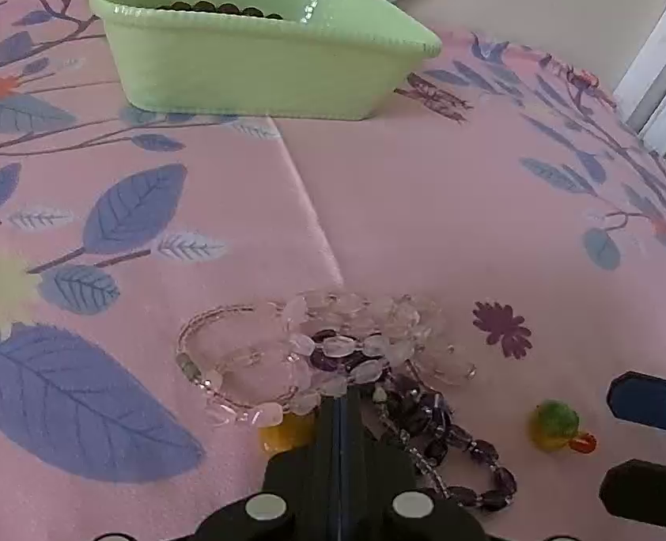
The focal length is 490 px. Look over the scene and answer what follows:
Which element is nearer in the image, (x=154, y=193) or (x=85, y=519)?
(x=85, y=519)

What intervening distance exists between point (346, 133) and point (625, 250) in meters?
0.178

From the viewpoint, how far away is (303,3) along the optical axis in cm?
31.4

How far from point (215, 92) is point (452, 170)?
125 mm

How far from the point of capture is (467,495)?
0.120m

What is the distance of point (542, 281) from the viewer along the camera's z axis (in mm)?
203

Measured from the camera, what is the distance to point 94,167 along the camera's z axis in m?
0.168

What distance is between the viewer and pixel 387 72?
0.730ft

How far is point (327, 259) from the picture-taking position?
171 millimetres

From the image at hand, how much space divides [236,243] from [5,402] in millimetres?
91

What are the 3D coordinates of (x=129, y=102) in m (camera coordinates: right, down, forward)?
(-0.096, -0.080, 0.205)

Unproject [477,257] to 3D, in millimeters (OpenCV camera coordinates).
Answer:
(61, -6, 199)

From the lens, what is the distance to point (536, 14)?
0.425 meters

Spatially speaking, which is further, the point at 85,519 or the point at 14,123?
the point at 14,123

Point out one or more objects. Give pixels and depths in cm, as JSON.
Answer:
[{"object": "green tray", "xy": [255, 70], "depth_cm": 19.8}]

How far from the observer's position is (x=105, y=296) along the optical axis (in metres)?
0.132

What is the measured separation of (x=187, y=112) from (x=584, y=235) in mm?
218

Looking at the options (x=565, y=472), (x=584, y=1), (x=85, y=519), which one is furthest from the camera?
(x=584, y=1)
